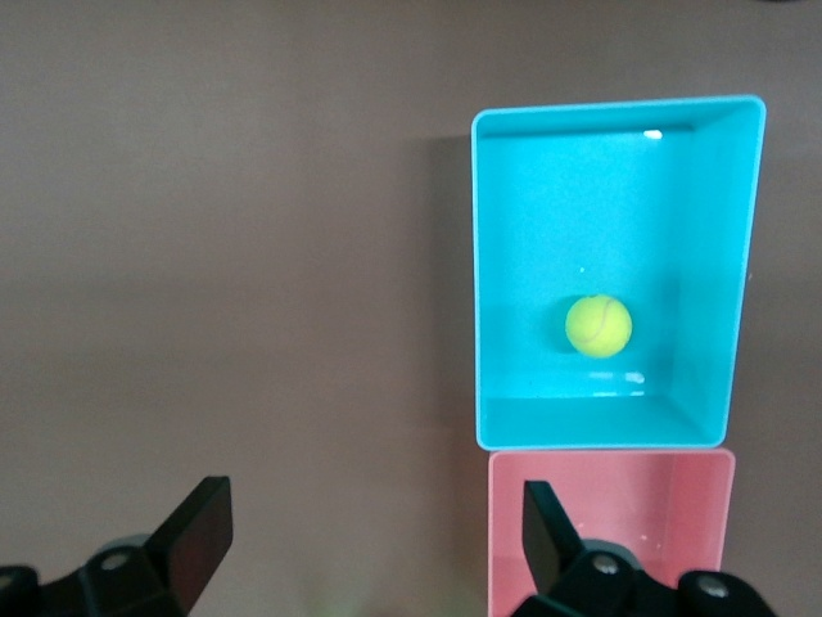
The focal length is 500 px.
Question: How much approach distance remains between the fingertips and the blue bin seen at (496,259)?
a: 27.5 cm b: 39.5 cm c: 19.2 cm
Answer: b

Question: Which way, up or down in its own camera frame, should the end effector shift to point directly at the blue bin seen at (496,259)?
a: down b: up
Answer: b

Question: Compute the x-y correction (end-effector frame, no approach) needed to point the gripper at the ball seen at (599,323).
a: right 20.2 cm and up 0.7 cm b: left 20.2 cm and up 0.7 cm
Answer: a

Question: Along the approach axis only, how far from the fingertips to the ball seen at (599,323)?
a: 68.3 cm b: 273.8 cm c: 34.1 cm d: 136.8 cm
Answer: c

Question: Please say if the blue bin seen at (496,259) is on the left or right of the tool.
a: left b: right
Answer: b

